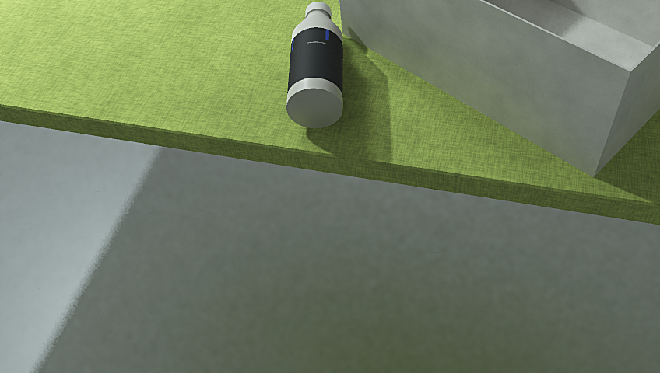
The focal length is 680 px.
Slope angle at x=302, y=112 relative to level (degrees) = 90°
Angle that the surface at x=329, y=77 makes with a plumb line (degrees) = 53°
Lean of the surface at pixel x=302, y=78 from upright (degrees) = 69°
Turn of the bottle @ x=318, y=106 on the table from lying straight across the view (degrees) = 89°
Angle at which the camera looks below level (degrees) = 51°
